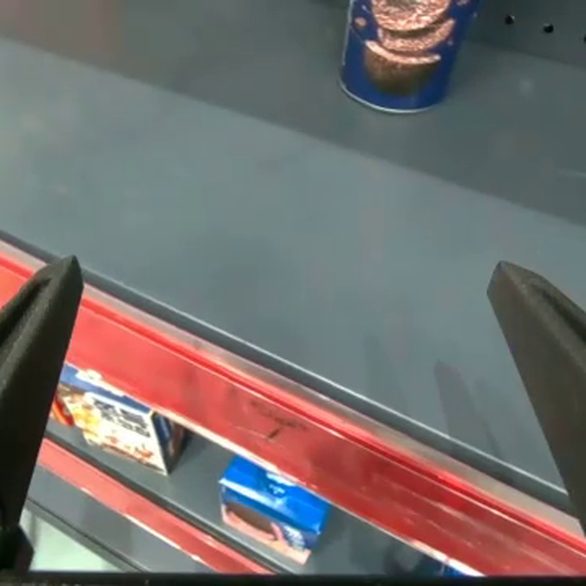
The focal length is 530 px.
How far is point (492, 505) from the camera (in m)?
0.196
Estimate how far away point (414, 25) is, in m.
0.287
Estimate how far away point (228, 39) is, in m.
0.374
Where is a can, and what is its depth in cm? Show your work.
Location: (407, 33)
Opposite edges: (342, 56), (456, 56)
Apparent span = 456 - 342 = 114 px
Real span ≈ 6.6 cm
Distance from the camera = focal length * real span / apparent span = 530 * 6.6 / 114 = 30.7 cm
